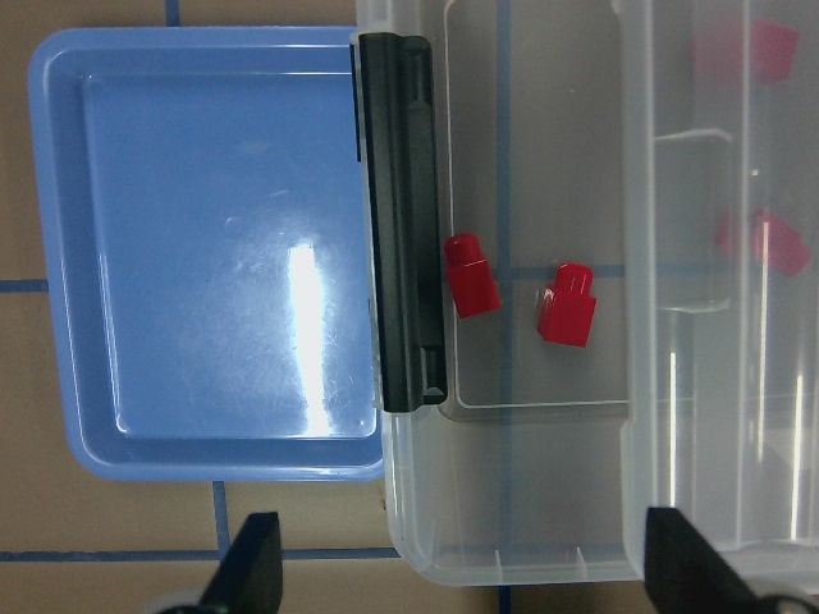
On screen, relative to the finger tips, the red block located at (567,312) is higher.
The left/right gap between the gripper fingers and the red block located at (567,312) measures 0.09 metres to the right.
